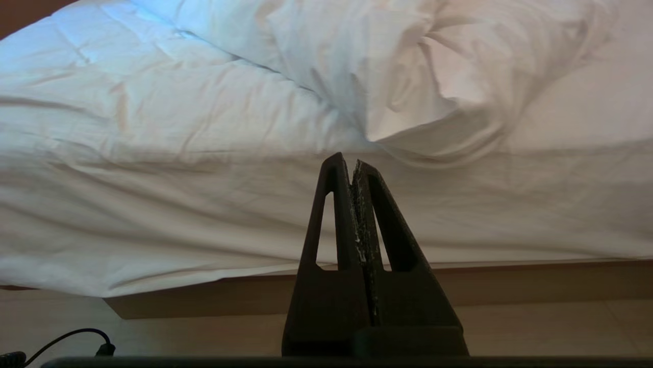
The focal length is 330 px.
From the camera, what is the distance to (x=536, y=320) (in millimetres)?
797

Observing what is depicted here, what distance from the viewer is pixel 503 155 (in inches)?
17.04

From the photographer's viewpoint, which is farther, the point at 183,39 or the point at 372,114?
the point at 183,39

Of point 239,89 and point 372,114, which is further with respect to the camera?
point 239,89

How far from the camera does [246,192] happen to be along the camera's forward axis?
0.463 meters

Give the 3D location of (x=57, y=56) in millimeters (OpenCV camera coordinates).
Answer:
(-476, -227, 580)

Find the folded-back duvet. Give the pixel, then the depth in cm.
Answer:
(397,76), 31.4 cm

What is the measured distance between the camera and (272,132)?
43.5 cm

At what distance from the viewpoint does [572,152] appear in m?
0.430

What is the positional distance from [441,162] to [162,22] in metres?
0.668

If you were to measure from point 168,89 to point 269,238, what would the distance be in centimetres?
26.6

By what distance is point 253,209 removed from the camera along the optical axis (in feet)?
1.571

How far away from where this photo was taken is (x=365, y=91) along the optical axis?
1.040 ft

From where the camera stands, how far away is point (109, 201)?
1.553 feet

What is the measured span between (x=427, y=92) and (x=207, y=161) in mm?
288

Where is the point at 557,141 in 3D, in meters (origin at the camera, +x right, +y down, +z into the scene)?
(0.297, -0.057, 0.427)

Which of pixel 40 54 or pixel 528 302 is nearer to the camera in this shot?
pixel 40 54

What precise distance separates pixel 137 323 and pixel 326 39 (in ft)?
2.676
